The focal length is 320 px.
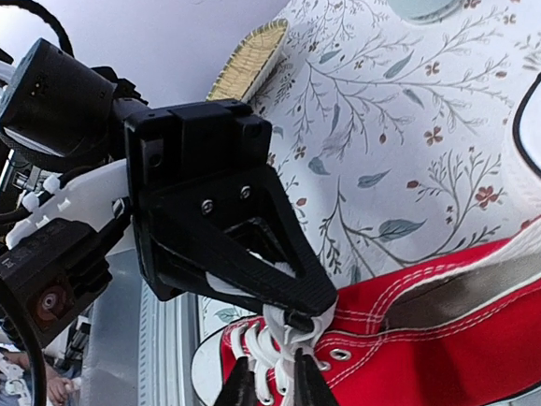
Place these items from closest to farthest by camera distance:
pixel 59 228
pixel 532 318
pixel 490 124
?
pixel 532 318 < pixel 59 228 < pixel 490 124

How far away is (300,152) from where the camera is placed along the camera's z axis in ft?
0.961

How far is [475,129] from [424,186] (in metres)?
0.048

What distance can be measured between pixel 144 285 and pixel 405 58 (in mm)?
465

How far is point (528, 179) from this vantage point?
93 mm

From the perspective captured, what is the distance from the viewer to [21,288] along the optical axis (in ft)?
0.271

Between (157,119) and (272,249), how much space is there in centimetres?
7.7

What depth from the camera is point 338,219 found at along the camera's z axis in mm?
223

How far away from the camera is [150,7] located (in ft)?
1.739

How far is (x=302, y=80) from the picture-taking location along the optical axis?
0.345 m

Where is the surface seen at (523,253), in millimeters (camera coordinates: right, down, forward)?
(86, 17, 84)

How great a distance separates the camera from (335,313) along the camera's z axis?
0.126 meters

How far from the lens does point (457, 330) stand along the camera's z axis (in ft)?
0.317

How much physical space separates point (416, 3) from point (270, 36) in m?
0.269

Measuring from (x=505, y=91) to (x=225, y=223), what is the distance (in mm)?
182

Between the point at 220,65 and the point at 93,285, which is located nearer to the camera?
the point at 93,285

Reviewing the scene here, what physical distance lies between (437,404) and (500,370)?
1.07 inches

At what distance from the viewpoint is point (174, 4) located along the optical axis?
1.761ft

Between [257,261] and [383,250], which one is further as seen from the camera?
[383,250]

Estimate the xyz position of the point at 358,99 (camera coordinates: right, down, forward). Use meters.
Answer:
(0.075, -0.089, 0.257)

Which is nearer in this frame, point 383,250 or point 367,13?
point 383,250

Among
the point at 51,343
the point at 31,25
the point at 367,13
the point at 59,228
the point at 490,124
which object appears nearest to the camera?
the point at 59,228

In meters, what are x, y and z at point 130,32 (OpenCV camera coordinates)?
(-0.292, -0.356, 0.556)
